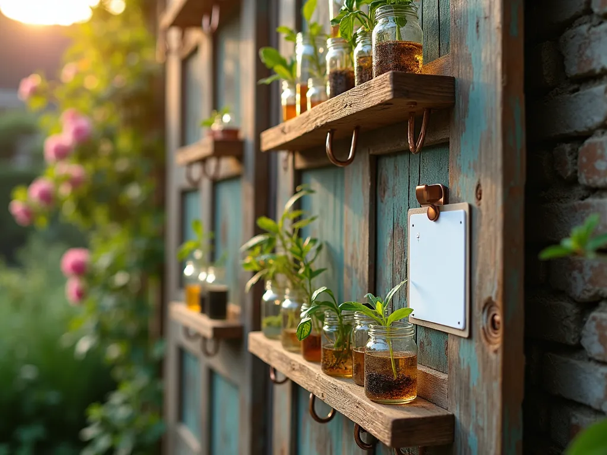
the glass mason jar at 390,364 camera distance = 1.6 metres
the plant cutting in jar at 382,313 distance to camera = 1.6 metres
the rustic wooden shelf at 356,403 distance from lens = 1.6 metres
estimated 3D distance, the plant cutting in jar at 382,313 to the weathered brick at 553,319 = 0.3 metres
